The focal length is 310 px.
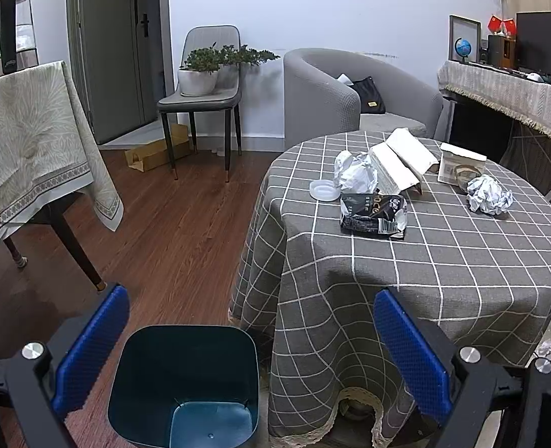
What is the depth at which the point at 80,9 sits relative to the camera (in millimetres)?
1574

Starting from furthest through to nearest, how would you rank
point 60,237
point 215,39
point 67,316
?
point 215,39 → point 67,316 → point 60,237

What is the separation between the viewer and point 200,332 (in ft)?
1.629

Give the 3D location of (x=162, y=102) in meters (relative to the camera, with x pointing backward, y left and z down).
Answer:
(-1.424, 0.572, -0.619)

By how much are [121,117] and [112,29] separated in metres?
0.798

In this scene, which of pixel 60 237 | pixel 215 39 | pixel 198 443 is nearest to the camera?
pixel 198 443

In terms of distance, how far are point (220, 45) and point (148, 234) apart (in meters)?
1.160

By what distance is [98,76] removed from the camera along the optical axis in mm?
1996

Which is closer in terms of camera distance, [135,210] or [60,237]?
[60,237]

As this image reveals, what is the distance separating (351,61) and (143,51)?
195.3 cm

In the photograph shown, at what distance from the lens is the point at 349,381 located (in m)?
0.395

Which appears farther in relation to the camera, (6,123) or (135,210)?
(135,210)

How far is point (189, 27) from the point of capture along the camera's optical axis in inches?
62.23

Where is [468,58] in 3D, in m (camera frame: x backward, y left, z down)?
(-1.456, -1.245, -0.994)

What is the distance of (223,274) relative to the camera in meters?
1.015

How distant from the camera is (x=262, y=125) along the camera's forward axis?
190.4cm

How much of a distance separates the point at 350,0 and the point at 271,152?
109.1cm

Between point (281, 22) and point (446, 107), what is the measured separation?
3.569 feet

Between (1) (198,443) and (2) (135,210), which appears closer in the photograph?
(1) (198,443)

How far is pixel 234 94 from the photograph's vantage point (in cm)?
146.7

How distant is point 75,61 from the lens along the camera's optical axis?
1749 mm

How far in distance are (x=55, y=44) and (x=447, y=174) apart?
95.50 inches

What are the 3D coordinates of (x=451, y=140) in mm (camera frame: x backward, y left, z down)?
(-1544, -1030, -459)
